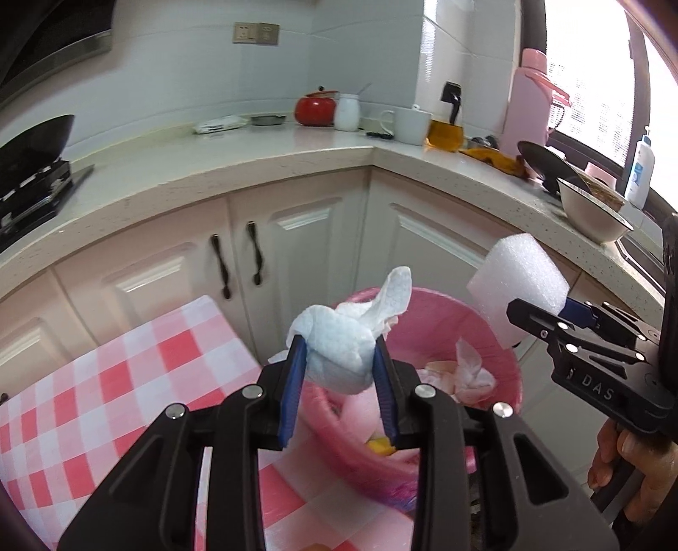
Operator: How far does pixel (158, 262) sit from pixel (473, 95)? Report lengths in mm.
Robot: 1042
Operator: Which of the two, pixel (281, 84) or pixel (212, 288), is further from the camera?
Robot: pixel (281, 84)
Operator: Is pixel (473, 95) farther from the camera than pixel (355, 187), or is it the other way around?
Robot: pixel (473, 95)
